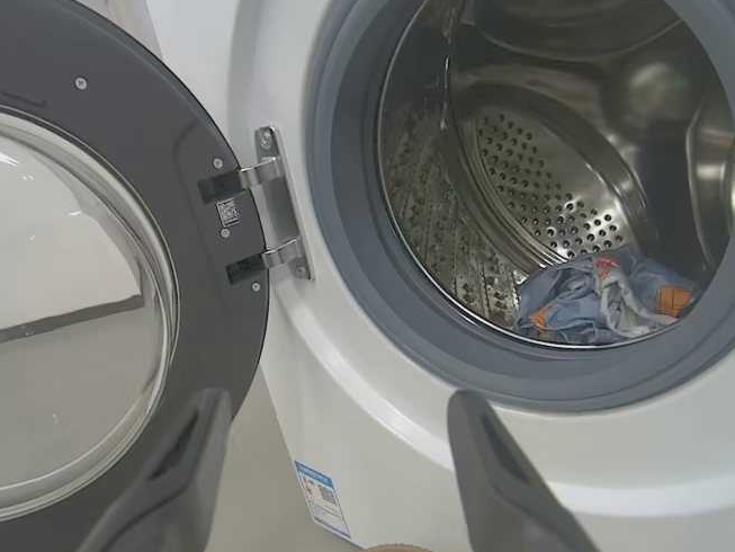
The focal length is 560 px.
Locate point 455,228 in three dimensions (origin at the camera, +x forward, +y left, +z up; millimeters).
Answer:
(770, -116, 61)

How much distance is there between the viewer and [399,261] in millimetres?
542

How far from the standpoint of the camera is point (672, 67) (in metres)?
0.61

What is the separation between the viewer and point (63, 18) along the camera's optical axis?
0.39 m

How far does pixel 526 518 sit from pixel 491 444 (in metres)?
0.02

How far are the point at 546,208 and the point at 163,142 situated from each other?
1.676ft

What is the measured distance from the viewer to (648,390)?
0.37 metres

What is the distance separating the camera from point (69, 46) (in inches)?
15.50

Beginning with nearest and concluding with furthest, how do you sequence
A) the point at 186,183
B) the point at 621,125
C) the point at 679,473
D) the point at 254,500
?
the point at 679,473 → the point at 186,183 → the point at 621,125 → the point at 254,500

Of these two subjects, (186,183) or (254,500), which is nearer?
(186,183)

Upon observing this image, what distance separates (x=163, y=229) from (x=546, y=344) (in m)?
0.34

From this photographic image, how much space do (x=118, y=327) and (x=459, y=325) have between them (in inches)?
11.89

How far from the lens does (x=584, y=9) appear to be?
64.6 centimetres

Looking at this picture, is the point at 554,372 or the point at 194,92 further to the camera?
the point at 194,92

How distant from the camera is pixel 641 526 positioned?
0.39 m

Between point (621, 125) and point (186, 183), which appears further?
point (621, 125)

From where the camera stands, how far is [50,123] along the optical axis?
39.2 cm

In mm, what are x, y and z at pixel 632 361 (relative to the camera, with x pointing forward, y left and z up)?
(367, -172, -56)

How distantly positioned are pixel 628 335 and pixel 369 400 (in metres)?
0.23

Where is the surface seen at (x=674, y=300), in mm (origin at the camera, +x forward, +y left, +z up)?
(464, -247, -21)

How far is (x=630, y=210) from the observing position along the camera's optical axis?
2.257ft

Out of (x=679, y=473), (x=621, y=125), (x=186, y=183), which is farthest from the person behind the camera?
(x=621, y=125)

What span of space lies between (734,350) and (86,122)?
0.45 metres
